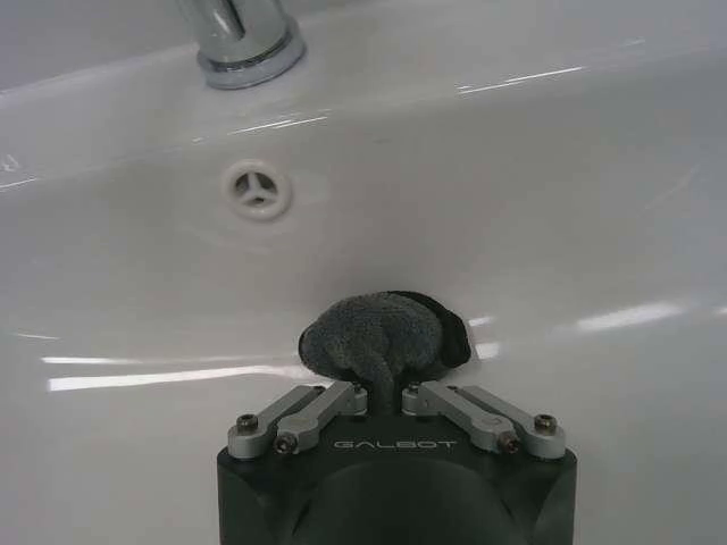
Report the depth value at the point at 628,474. Roughly is fine. Answer in a sentence.
Answer:
I'd estimate 7 in.
Is the point at 197,248 nearer to the point the photo was taken from than the point at 673,421? (Y/N)
Answer:
N.
Along the viewing direction, how far away is the tap @ 241,40? Roughly is fine. Tell me briefly.
Answer:
About 7 in.
Work out how far the point at 528,224 is from the camera's viewpoint. Roughly is fine. Answer in a sentence.
Answer:
The camera is 8 in from the point at 528,224.
Looking at this photo, what's the depth of the point at 412,375? Roughly is fine. Tell me briefly.
Answer:
Looks like 7 in.
